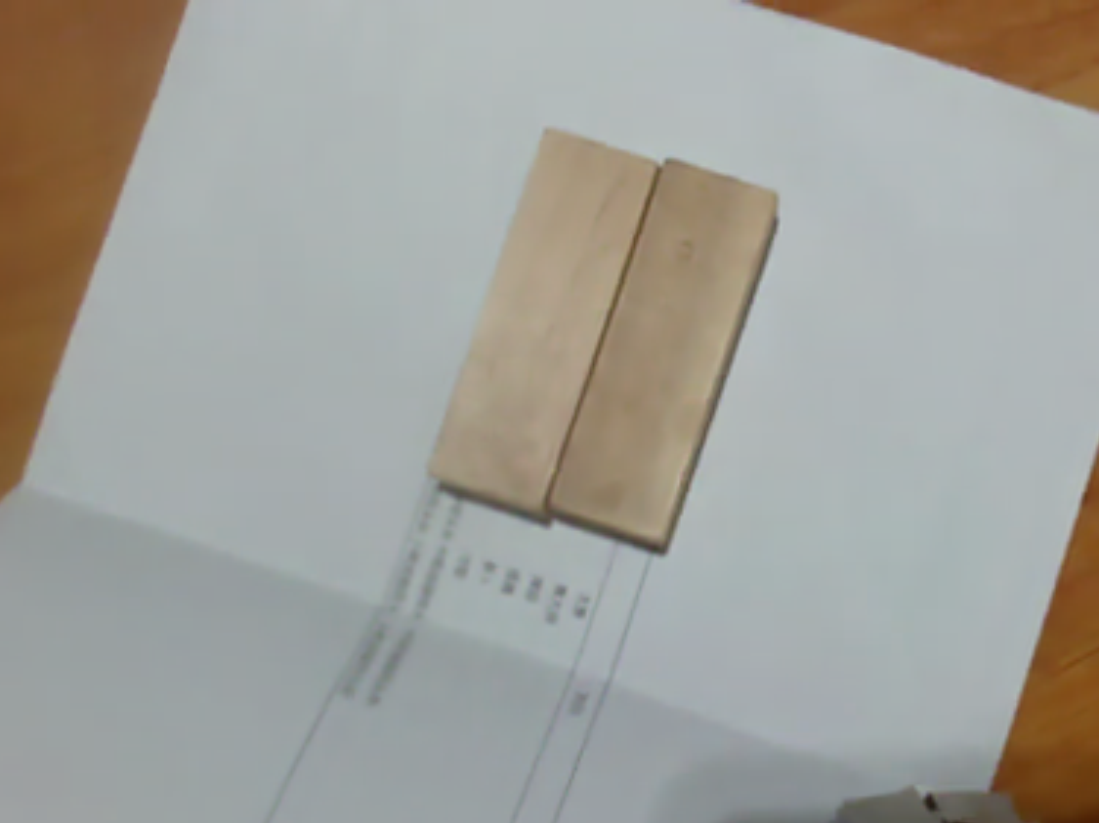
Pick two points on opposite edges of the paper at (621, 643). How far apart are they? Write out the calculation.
Physical size: about 20.9 cm
Endpoints: (32, 460), (994, 760)
Apparent size = sqrt((994 - 32)^2 + (760 - 460)^2) = 1008 px
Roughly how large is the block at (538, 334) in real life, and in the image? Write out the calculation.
Physical size: about 7.5 cm
Endpoints: (486, 499), (599, 145)
Apparent size = sqrt((599 - 486)^2 + (499 - 145)^2) = 372 px
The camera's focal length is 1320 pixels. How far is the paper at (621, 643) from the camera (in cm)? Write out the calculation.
Depth = focal length * physical size / apparent size = 1320 * 20.9 / 1008 = 27.4 cm
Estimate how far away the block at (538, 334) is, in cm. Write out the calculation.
Depth = focal length * physical size / apparent size = 1320 * 7.5 / 372 = 26.6 cm
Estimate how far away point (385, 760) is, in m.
0.273
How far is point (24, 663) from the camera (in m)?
0.275
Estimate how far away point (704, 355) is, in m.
0.265
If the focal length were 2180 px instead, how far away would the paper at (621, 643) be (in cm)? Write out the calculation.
Depth = focal length * physical size / apparent size = 2180 * 20.9 / 1008 = 45.2 cm
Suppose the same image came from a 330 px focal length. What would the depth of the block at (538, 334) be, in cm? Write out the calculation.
Depth = focal length * physical size / apparent size = 330 * 7.5 / 372 = 6.7 cm
